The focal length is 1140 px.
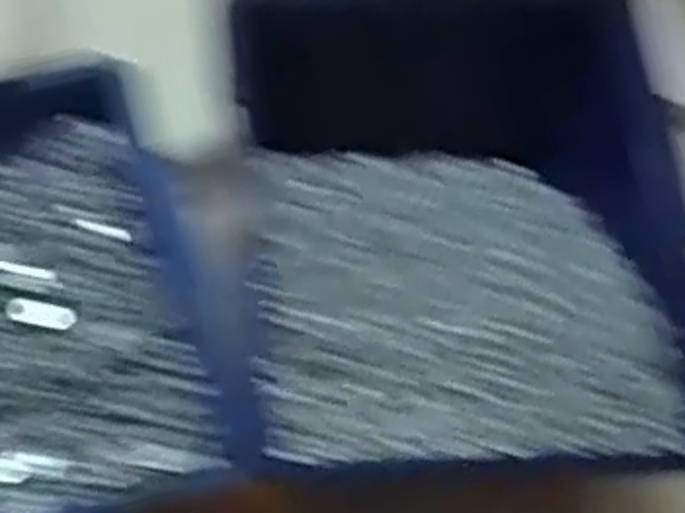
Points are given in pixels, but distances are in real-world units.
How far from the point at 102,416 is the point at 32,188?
0.251ft

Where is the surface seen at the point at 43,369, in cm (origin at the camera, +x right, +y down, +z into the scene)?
(-8.6, 3.3, 32.0)

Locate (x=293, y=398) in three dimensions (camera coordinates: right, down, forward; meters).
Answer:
(-0.014, 0.040, 0.322)

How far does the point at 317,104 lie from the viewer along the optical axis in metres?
0.469

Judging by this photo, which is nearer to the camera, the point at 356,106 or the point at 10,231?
the point at 10,231

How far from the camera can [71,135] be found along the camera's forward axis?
1.148 ft

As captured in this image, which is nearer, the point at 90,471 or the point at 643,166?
the point at 90,471

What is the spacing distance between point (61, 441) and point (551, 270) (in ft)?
0.528

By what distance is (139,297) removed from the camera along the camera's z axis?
333 millimetres

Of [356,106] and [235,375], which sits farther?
[356,106]

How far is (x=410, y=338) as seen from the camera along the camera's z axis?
1.122ft

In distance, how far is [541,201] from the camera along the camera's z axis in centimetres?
40.0

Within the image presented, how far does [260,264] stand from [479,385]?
72mm

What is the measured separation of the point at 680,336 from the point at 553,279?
0.040 metres

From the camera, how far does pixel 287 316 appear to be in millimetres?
336

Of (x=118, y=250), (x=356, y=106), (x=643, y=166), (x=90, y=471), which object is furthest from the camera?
(x=356, y=106)

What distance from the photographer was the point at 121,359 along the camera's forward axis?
325 millimetres

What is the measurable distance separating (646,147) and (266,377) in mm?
143

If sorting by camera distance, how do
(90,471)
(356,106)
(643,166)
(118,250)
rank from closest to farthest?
(90,471), (118,250), (643,166), (356,106)

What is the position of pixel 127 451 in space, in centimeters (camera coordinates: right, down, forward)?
(-6.0, 5.5, 31.3)

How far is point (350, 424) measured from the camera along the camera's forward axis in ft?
1.063

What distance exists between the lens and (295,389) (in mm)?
324

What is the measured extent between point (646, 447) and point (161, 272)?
14.8 centimetres
